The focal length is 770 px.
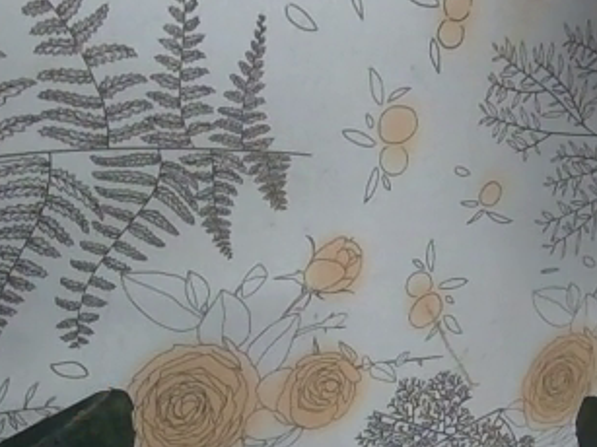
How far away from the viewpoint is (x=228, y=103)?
196 millimetres

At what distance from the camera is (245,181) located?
0.20 m

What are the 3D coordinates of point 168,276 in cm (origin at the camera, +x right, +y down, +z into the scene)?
(-3.3, 1.4, 20.0)

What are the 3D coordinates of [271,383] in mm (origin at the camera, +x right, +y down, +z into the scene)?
(-8, 47, 223)

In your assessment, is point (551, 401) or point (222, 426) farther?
point (551, 401)

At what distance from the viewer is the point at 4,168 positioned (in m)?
0.18

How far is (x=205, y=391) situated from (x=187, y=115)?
76mm

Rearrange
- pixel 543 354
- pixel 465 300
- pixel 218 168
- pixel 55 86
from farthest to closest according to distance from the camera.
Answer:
pixel 543 354 > pixel 465 300 > pixel 218 168 > pixel 55 86

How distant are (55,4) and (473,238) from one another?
137 mm

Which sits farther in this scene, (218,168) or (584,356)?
(584,356)

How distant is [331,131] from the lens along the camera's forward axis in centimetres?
21.0

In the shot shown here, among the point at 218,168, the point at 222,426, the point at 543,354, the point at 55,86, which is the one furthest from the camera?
the point at 543,354

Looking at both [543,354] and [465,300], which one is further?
[543,354]

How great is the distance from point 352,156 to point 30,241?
0.09m

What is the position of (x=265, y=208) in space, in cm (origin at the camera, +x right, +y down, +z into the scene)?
(-0.9, -0.4, 20.8)

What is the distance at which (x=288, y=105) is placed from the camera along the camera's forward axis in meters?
0.20

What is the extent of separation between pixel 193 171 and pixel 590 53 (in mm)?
134

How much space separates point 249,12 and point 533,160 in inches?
4.15

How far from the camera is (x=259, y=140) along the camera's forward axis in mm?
202

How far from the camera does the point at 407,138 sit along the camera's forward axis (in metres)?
0.22

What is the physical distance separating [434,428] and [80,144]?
151mm

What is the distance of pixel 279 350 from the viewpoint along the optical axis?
221 millimetres

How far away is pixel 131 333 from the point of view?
20.0 cm
